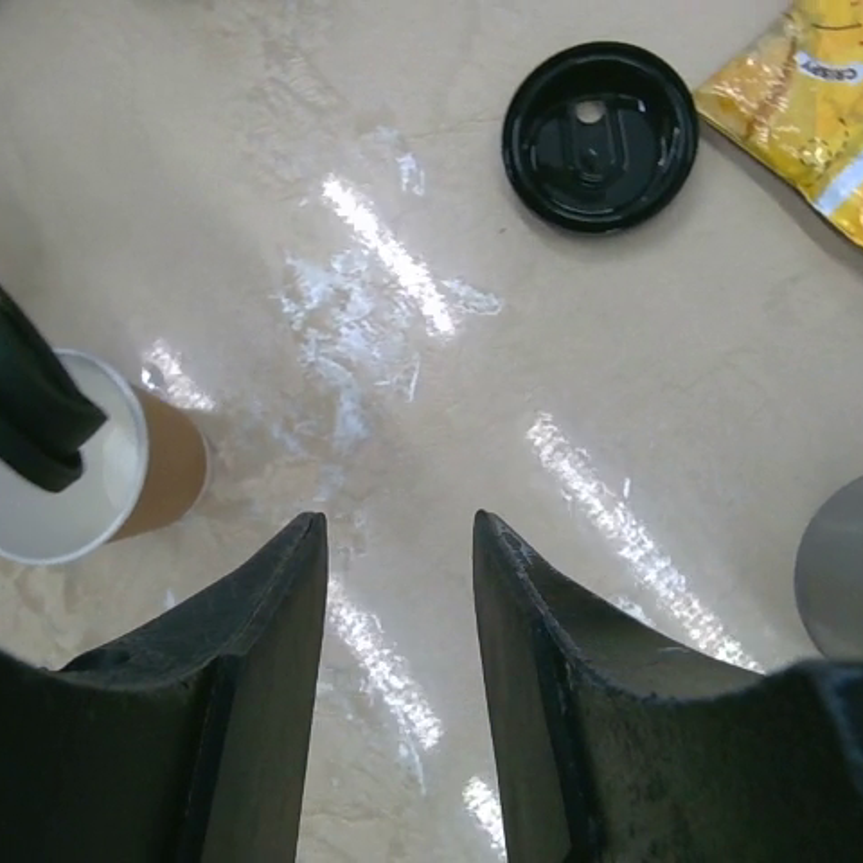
Question: Which side of the black lid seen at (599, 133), right or left in the camera view, faces away from the kraft cup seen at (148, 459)?
Answer: Right.

Question: If the picture were rotated 90 degrees clockwise, would the black lid appear above or below the kraft cup?
Answer: Below.

Question: If you rotated this photo by 180 degrees, would the black lid be the higher of the two, compared with the kraft cup?
Answer: No.

